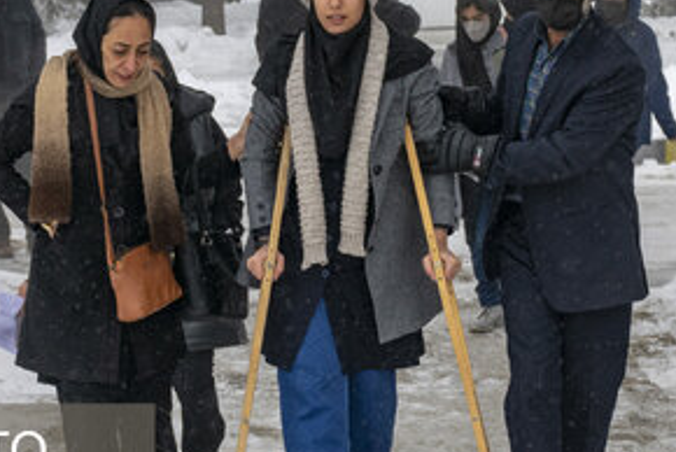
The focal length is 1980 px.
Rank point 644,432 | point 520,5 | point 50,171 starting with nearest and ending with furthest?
point 50,171 → point 644,432 → point 520,5

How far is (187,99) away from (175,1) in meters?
26.5

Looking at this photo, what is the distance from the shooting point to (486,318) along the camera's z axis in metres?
9.78

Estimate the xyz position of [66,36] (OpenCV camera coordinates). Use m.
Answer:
(-3.71, -2.60, 27.11)

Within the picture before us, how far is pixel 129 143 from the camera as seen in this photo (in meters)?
5.58

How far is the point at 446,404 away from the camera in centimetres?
832

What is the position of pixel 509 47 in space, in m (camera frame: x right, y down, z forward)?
(0.50, -0.52, 5.76)

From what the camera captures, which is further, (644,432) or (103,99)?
(644,432)

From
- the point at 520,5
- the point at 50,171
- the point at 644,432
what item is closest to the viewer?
the point at 50,171

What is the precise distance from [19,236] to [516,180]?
338 inches

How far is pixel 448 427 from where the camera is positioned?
7.90 meters

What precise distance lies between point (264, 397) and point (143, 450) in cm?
264

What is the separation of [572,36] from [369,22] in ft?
1.94

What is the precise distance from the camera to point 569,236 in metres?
5.52

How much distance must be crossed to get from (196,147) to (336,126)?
55cm

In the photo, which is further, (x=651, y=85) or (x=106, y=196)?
(x=651, y=85)

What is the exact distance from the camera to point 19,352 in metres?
5.64

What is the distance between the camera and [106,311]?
219 inches

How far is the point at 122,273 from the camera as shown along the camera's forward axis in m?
5.54

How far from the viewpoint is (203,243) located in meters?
5.77

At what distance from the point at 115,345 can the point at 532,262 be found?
3.93 feet

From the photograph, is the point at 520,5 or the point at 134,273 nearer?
the point at 134,273

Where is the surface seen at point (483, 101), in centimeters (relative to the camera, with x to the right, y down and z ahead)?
(43, -37, 583)
